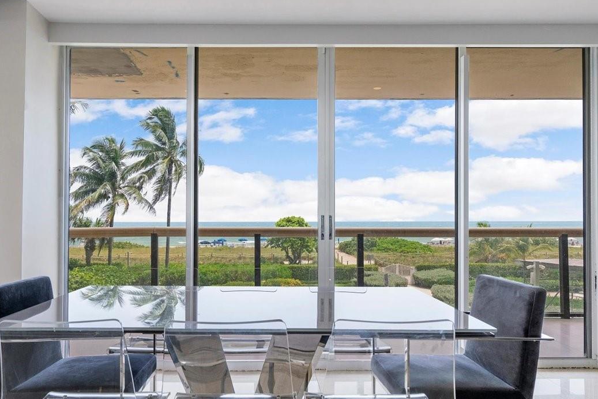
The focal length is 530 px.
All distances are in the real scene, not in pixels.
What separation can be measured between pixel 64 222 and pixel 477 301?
305cm

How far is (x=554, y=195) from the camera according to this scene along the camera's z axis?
4302mm

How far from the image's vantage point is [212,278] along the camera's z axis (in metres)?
4.13

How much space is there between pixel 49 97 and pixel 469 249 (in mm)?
3422

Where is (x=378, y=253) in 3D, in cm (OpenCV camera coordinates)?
(62, 44, 420)

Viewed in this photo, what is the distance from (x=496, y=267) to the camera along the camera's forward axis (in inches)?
166

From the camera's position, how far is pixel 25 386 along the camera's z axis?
1.99 meters

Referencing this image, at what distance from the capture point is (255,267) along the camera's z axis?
4162 mm

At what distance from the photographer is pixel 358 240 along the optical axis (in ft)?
13.7

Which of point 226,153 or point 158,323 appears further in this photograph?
point 226,153

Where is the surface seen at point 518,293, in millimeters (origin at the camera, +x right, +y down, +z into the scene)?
(915, 394, 2239)

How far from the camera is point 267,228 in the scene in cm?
418

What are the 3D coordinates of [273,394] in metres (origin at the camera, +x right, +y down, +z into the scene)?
(-0.11, 0.78, 2.09)

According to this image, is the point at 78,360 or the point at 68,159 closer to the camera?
the point at 78,360

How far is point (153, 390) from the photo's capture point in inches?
93.6

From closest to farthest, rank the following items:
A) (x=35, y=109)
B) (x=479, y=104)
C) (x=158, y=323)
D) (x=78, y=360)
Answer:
1. (x=158, y=323)
2. (x=78, y=360)
3. (x=35, y=109)
4. (x=479, y=104)

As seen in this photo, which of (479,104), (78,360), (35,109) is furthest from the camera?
(479,104)

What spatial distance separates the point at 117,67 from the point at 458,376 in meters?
3.37

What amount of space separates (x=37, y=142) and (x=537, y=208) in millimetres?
3810

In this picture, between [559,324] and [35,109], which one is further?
[559,324]

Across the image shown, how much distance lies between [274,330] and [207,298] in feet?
2.82

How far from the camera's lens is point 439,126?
427cm

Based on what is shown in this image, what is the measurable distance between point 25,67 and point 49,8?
0.49 metres
